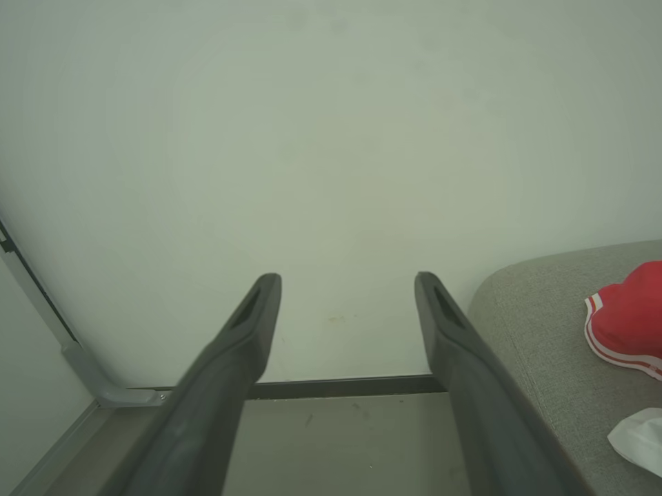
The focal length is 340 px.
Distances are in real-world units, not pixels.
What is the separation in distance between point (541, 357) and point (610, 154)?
334mm

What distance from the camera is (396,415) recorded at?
675 mm

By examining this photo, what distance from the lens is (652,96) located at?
0.402 metres

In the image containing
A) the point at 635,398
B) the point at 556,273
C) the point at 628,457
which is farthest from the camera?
the point at 556,273

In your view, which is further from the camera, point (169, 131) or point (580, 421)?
point (169, 131)

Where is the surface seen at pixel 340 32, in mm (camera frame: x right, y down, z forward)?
(14, -289, 467)

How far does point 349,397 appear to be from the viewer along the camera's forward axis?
2.461 feet

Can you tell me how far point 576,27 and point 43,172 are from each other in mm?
899

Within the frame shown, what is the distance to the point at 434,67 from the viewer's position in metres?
0.457

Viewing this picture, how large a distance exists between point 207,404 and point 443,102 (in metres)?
0.503

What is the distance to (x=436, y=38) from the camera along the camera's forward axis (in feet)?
1.454

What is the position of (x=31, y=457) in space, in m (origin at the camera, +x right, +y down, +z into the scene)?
(-0.639, 0.444, 0.696)

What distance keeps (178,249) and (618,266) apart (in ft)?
2.355

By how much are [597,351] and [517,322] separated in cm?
10.3

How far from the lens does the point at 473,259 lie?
554mm

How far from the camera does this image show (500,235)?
1.724 ft

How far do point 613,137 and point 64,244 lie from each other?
1007 mm

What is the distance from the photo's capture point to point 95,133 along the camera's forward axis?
2.017ft

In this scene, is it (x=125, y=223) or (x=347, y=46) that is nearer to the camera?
(x=347, y=46)

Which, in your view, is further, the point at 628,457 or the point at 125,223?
the point at 125,223

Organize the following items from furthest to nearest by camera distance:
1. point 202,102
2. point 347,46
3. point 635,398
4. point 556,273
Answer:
point 202,102
point 347,46
point 556,273
point 635,398

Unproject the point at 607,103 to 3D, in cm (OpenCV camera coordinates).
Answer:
(36.9, -19.5, 42.0)

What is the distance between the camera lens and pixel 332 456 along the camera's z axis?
632mm
